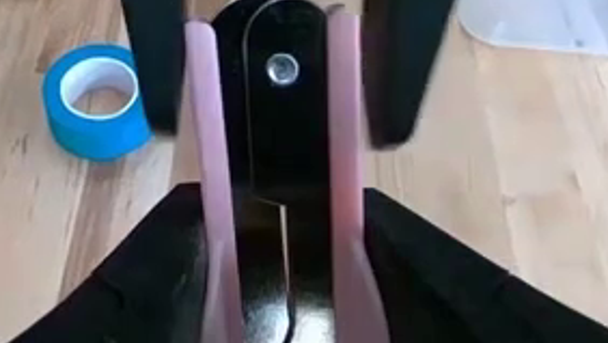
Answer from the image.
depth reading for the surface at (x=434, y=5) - 9.4 centimetres
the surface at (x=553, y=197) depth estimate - 40.0 centimetres
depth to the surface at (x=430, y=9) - 9.4 centimetres
